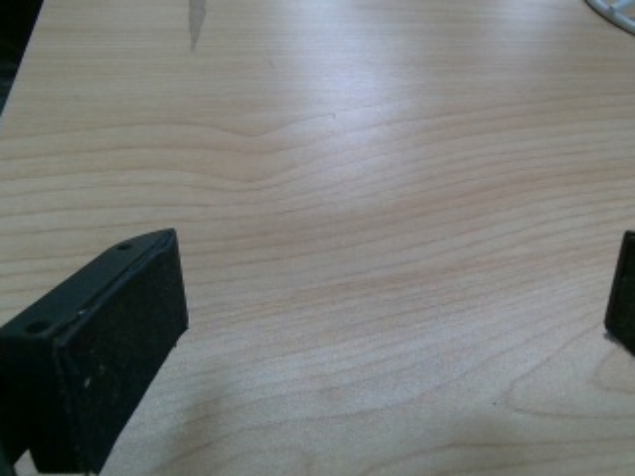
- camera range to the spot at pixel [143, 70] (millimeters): 195
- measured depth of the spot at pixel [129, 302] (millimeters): 73
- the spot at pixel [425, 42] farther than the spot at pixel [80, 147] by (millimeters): 60
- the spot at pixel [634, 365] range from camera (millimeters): 118
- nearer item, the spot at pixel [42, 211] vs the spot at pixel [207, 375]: spot at pixel [207, 375]
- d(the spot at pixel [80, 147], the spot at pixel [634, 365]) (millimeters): 197
